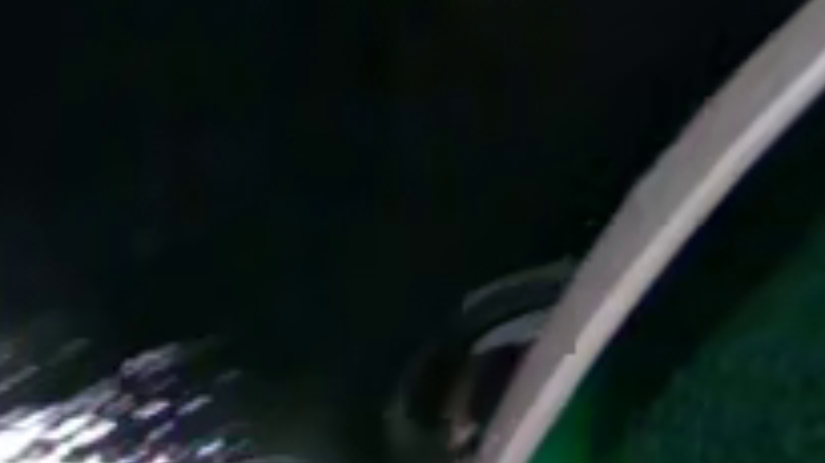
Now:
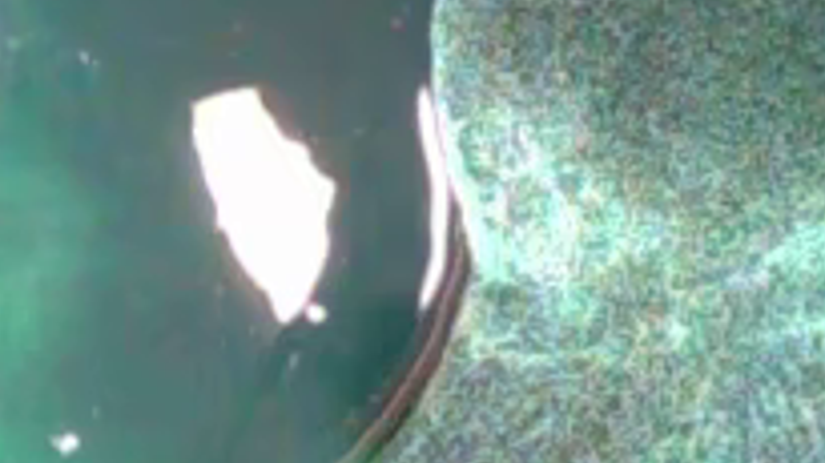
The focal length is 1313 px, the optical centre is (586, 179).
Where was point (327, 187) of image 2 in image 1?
out of view
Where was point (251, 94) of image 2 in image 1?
out of view
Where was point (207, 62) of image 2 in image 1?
out of view
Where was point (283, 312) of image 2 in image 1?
out of view
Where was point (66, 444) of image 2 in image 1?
out of view
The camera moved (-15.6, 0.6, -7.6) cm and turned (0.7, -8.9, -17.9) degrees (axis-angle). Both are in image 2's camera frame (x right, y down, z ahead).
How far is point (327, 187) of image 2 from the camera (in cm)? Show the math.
Same point in image 1: out of view, so can't triangulate
Estimated depth ≈ 17.9 cm
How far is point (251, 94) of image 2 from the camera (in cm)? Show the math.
Same point in image 1: out of view, so can't triangulate
Estimated depth ≈ 17.4 cm
